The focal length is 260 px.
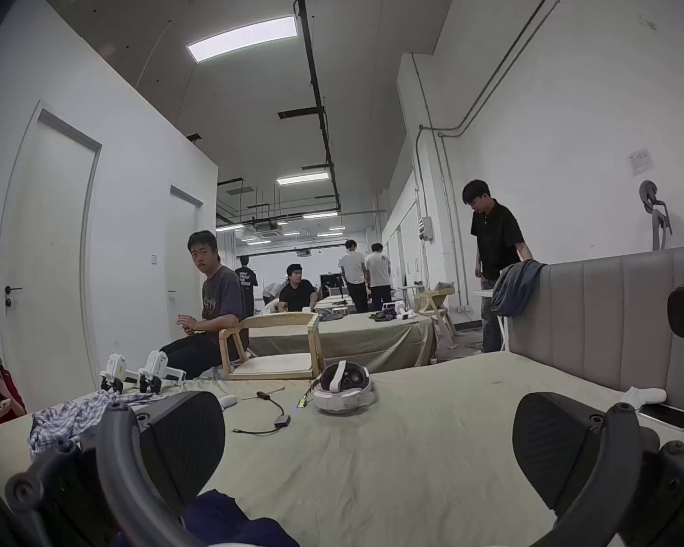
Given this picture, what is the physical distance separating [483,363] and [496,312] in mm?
222

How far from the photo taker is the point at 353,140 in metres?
6.789

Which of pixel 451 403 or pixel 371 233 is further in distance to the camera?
pixel 371 233

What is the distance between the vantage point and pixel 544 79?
4.794ft

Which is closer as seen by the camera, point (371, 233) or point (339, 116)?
point (339, 116)

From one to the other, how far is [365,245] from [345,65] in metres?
5.073

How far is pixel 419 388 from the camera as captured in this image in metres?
0.799

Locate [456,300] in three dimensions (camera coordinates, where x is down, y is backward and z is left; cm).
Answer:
(40.8, -361.9, -172.8)

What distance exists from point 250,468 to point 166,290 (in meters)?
2.806

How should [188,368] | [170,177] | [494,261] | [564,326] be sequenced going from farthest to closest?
[170,177], [494,261], [188,368], [564,326]

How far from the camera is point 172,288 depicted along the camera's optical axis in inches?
106.59

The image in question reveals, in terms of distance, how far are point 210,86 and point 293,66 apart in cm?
179.2

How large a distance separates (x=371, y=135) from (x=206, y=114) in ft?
14.538

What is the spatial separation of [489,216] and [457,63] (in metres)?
3.273

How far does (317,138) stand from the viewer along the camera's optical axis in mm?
6588

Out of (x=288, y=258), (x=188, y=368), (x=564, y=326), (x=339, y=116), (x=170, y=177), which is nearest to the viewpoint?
(x=564, y=326)

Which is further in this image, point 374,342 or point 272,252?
point 272,252

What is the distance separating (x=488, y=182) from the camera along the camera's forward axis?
120.01 inches

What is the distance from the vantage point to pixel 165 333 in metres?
2.416

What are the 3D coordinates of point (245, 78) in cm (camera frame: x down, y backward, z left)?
(-390.9, -401.4, 206.9)

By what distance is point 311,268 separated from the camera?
7.413 meters

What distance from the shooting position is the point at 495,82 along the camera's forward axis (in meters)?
2.247

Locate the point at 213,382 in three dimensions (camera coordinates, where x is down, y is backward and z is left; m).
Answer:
(0.499, -1.036, 0.605)
